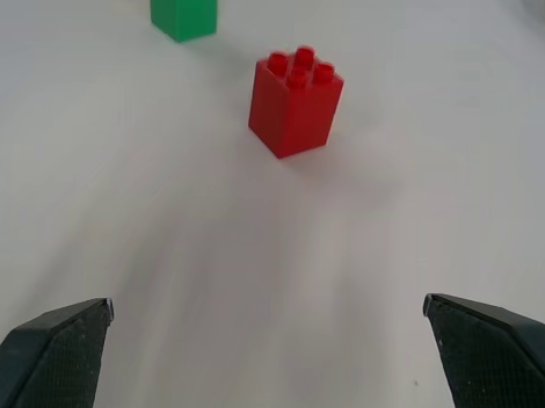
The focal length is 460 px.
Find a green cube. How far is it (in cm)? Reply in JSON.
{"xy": [184, 14], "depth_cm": 28.0}
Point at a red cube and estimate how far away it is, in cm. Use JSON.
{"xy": [295, 100], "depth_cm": 20.8}
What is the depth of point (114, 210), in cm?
19.9
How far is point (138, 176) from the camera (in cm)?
21.4
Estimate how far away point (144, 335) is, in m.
0.163
